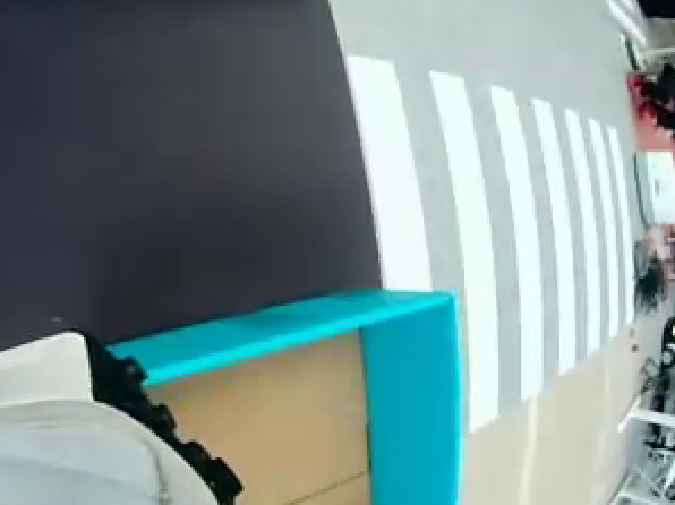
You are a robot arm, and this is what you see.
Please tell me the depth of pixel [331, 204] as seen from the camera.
Roughly 50.7 cm.
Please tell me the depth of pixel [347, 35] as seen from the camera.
Roughly 57.7 cm.
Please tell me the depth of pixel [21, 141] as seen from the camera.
Roughly 32.4 cm.
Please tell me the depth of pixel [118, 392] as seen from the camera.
Roughly 10.8 cm.
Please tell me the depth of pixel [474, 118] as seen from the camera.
Roughly 89.1 cm.
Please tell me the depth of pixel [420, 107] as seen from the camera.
Roughly 75.3 cm.
